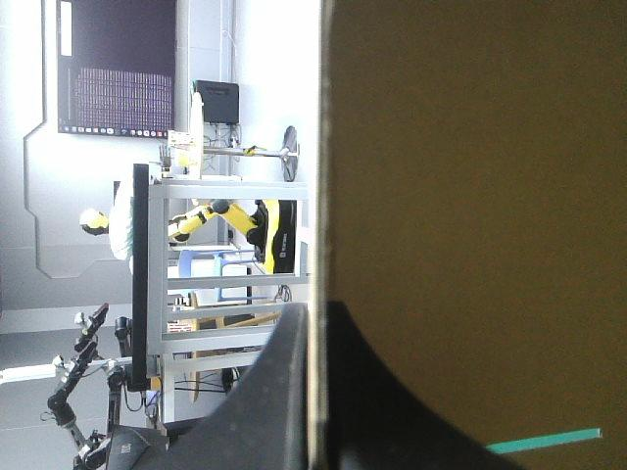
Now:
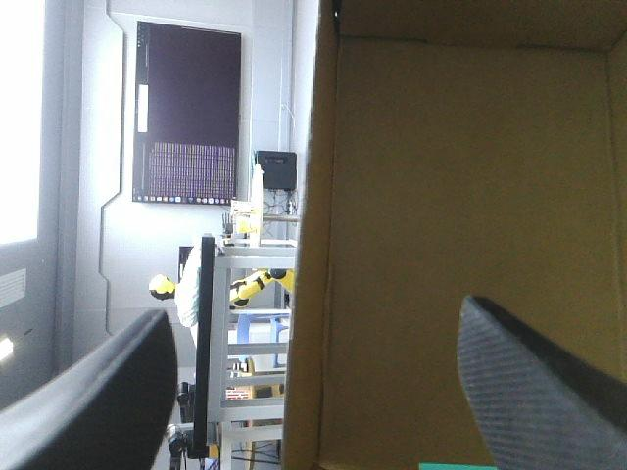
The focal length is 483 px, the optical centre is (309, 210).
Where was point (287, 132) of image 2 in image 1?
[229, 61]
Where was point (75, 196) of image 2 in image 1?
out of view
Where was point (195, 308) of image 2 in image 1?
[129, 240]
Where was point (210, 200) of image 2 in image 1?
[145, 132]
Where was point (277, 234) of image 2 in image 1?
[220, 169]
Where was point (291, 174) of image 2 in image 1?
[233, 107]
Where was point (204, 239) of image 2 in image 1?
[136, 166]
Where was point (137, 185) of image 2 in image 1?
[63, 115]
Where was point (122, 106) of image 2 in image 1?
[42, 24]
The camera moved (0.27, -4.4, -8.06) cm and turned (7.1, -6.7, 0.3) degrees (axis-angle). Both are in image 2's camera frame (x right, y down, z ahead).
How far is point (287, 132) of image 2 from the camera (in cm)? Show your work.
Match in image 1: (229, 61)
Lens distortion: small
With the camera's turn undone = (229, 61) rotated by (-7.1, 6.7, -0.3) degrees = (287, 126)
Shift in y = 126 - 132 = -6 px, too small to triangulate
Estimated depth ≈ 574.1 cm
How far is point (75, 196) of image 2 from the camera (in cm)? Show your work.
Match in image 1: out of view, so can't triangulate
Estimated depth ≈ 532.1 cm
